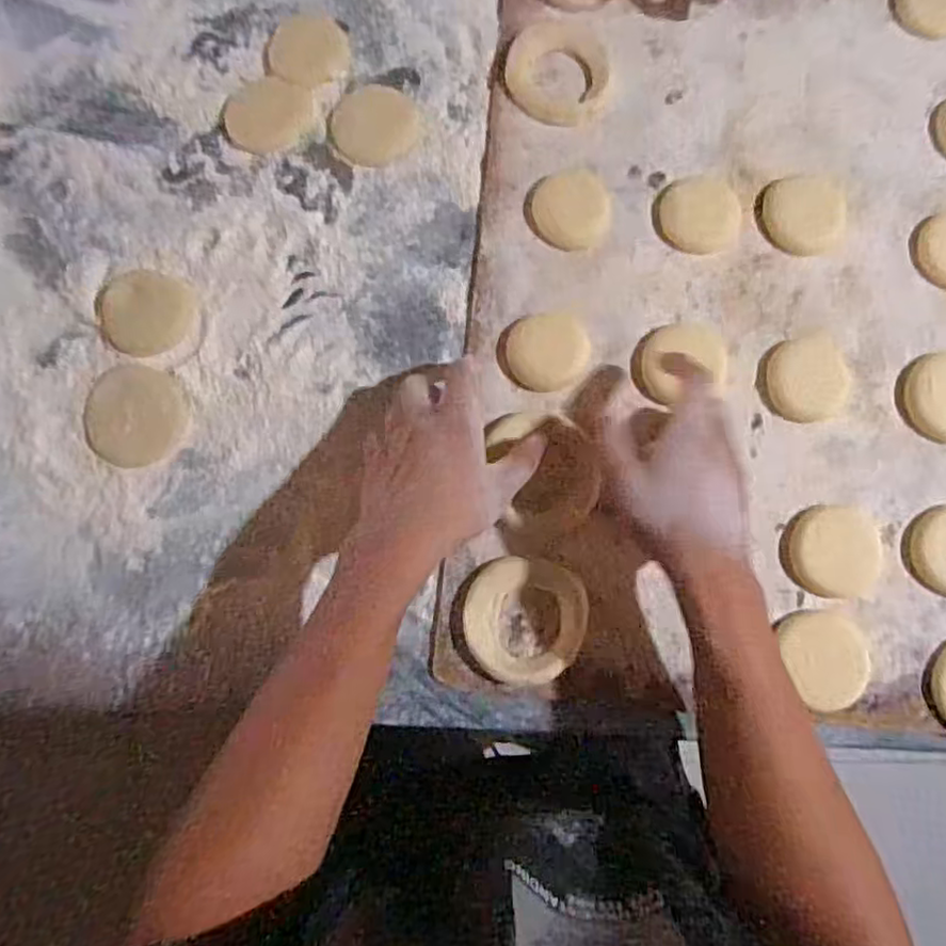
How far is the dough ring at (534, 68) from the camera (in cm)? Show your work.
Endpoints: (501, 73), (610, 73)
Physical size ≈ 8.2 cm
Size in the image = 610 − 501 = 109 px
Focal length ≈ 690 px
Depth = focal length × physical size / size in the image = 690 × 8.2 / 109 = 51.9 cm
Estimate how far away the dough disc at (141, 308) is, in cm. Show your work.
Endpoints: (95, 314), (199, 314)
Physical size ≈ 7.3 cm
Size in the image = 199 − 95 = 104 px
Depth = focal length × physical size / size in the image = 690 × 7.3 / 104 = 48.4 cm
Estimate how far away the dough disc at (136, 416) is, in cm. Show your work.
Endpoints: (82, 416), (190, 416)
Physical size ≈ 7.5 cm
Size in the image = 190 − 82 = 108 px
Depth = focal length × physical size / size in the image = 690 × 7.5 / 108 = 47.9 cm
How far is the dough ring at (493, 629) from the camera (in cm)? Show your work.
Endpoints: (455, 623), (588, 623)
Physical size ≈ 8.8 cm
Size in the image = 588 − 455 = 133 px
Depth = focal length × physical size / size in the image = 690 × 8.8 / 133 = 45.7 cm
